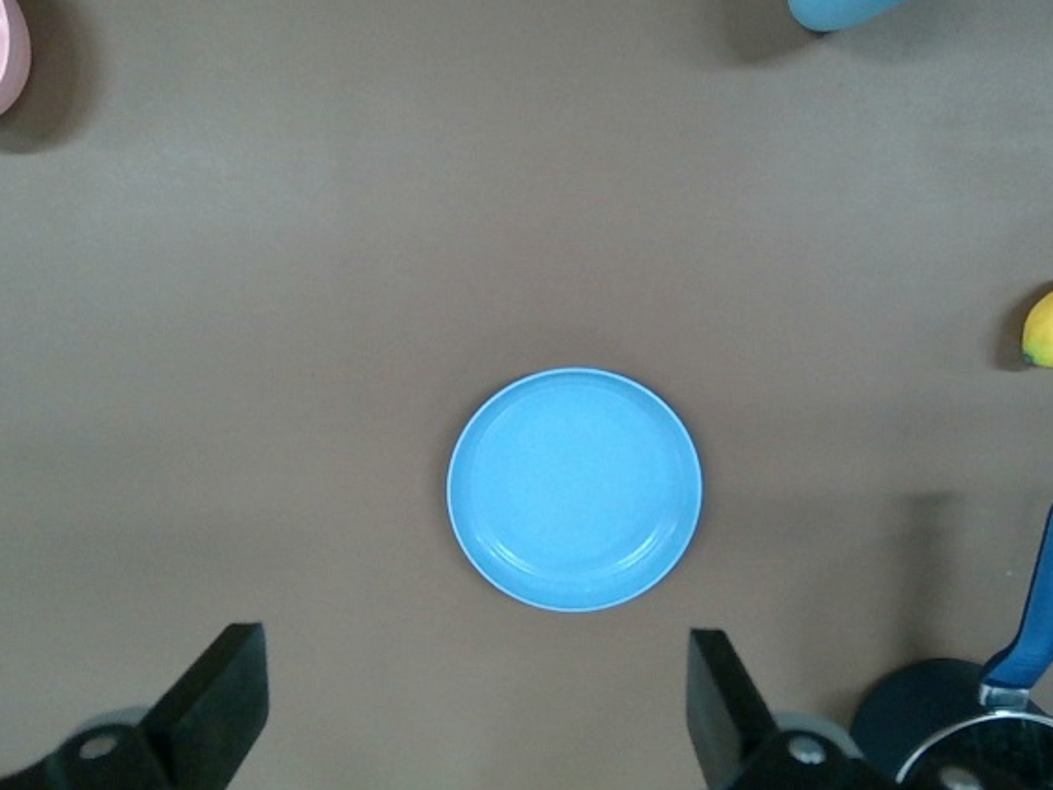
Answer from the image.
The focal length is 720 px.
how wide the blue plate is, in cm? Just the number. -> 20.0
